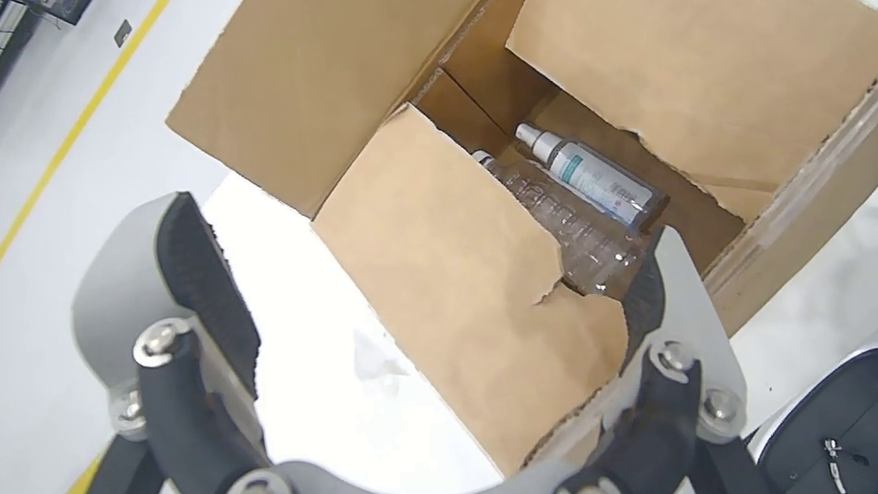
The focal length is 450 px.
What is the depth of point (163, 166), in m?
1.68
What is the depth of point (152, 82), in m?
1.81
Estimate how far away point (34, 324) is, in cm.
186.9
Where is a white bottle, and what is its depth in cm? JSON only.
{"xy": [570, 162], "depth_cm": 37.7}
